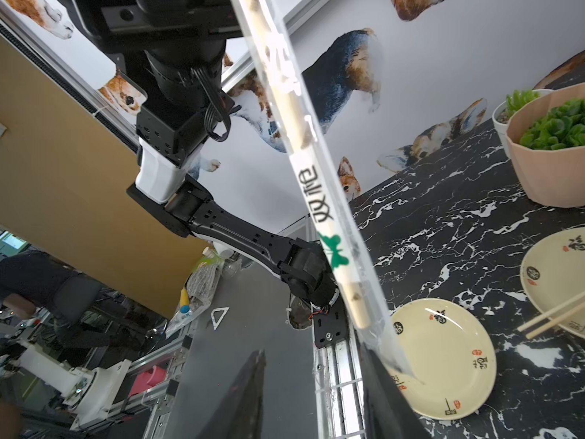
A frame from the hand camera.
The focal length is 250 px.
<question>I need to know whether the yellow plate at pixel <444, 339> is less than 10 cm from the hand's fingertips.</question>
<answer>No</answer>
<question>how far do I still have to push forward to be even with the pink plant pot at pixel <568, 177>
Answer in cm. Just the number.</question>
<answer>25.8</answer>
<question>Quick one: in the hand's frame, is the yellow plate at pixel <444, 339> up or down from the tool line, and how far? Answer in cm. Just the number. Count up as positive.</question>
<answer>-21.3</answer>
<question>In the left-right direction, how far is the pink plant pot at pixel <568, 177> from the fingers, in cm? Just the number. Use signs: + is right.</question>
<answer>+33.8</answer>
